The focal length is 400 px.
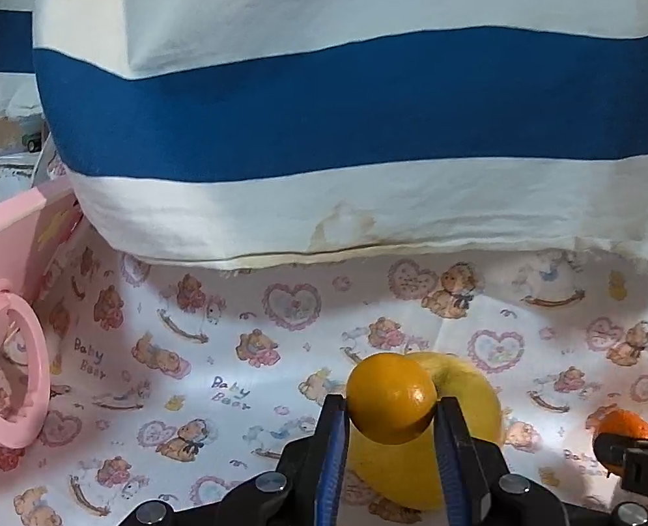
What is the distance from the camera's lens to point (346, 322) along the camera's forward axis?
9.64 inches

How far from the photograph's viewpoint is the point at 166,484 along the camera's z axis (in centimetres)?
18.3

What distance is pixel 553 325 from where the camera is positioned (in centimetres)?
21.4

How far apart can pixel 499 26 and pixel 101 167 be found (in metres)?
0.20

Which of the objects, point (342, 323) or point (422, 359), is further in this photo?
point (342, 323)

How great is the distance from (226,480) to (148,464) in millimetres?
49

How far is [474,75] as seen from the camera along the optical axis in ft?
0.51

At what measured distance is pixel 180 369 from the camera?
0.894ft

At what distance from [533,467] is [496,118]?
220 millimetres

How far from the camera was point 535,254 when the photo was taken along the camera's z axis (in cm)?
20.8

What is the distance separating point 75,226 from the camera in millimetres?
284

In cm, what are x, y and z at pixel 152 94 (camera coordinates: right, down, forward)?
(-9.3, -8.9, 18.4)

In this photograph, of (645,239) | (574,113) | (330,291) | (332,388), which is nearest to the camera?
(645,239)

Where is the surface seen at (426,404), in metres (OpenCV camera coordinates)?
(0.029, 0.041, 0.109)

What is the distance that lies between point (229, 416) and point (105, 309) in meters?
0.14

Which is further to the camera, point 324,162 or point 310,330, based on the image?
point 310,330

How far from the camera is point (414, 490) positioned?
0.16 metres
